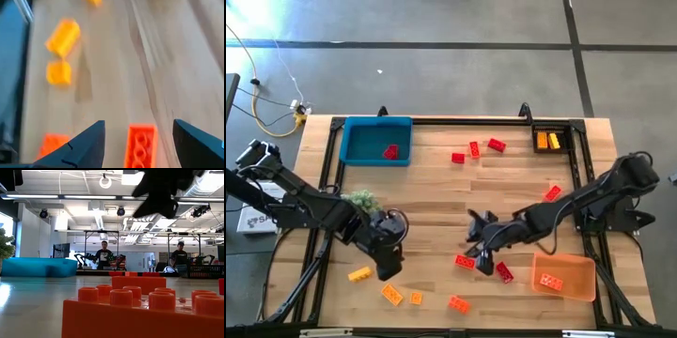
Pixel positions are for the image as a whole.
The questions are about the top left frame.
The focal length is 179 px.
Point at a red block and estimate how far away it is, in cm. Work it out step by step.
Pixel: (140, 154)
Edges: (126, 153), (156, 155)
Size in the image = sqrt((156 - 126)^2 + (155 - 153)^2) = 30 px
True size: about 3.4 cm
Distance = focal length * true size / size in the image = 179 * 3.4 / 30 = 20.3 cm
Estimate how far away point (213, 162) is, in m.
0.067
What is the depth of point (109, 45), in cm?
30.1
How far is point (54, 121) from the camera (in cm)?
27.7
